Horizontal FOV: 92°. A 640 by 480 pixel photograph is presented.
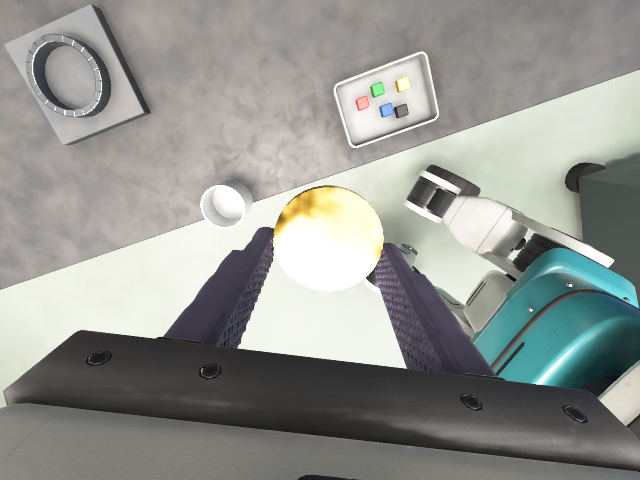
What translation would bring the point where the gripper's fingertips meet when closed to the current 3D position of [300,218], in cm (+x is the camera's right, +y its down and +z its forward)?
(-1.6, -2.1, -1.6)

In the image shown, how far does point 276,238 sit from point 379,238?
0.07 m

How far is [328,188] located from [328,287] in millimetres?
66

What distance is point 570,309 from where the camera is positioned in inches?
14.17

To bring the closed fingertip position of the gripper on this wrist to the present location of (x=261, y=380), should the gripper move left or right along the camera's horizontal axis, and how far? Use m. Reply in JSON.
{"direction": "left", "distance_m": 0.017}

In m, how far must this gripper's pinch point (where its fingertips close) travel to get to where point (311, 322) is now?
1.35

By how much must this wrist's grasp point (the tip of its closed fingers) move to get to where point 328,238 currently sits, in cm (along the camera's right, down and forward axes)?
(0.1, -0.9, -1.2)

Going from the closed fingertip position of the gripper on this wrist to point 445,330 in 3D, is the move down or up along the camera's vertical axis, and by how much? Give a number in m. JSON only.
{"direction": "down", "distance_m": 0.026}

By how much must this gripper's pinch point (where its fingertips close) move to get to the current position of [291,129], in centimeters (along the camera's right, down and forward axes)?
(-4.7, -17.5, 26.1)

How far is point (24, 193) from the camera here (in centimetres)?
50.9

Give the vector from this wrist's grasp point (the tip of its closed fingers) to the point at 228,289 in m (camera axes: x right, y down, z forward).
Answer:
(-0.040, 0.011, -0.087)

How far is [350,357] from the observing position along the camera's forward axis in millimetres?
1560

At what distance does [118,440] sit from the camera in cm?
5.1

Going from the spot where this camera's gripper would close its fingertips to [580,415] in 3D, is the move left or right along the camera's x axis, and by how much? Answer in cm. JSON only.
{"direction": "right", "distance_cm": 5.5}

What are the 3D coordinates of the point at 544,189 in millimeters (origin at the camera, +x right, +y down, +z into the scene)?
(916, -206, 1266)

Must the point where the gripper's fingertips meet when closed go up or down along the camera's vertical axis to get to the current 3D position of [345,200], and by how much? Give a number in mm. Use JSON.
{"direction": "up", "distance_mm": 32}

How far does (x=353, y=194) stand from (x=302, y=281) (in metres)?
0.07

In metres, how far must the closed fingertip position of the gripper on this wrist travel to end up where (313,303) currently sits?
1.29

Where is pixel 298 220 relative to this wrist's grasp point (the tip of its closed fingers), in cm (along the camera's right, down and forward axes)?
(-1.7, -2.0, -1.5)

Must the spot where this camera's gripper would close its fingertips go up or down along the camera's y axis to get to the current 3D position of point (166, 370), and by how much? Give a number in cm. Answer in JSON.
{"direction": "down", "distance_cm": 2.0}
